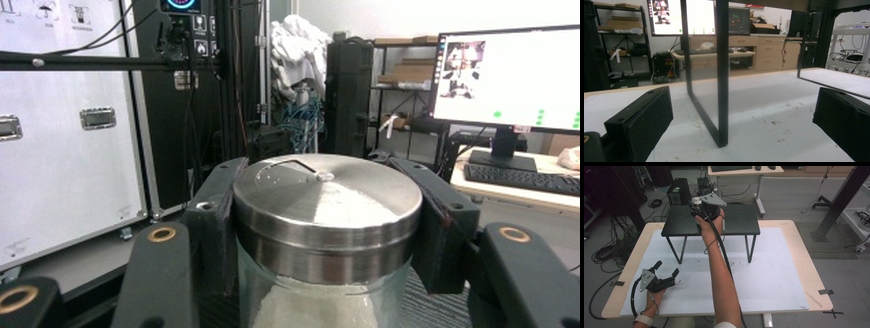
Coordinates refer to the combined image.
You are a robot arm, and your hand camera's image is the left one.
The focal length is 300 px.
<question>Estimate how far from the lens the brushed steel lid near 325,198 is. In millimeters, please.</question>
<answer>75 mm</answer>
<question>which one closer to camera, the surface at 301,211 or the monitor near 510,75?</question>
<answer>the surface at 301,211</answer>
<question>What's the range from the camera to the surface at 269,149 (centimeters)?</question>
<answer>191.2 cm</answer>
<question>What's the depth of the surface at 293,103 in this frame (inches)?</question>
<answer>93.3 in</answer>
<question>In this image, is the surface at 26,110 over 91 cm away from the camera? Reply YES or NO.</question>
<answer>YES</answer>
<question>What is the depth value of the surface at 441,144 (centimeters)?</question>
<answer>252.6 cm</answer>
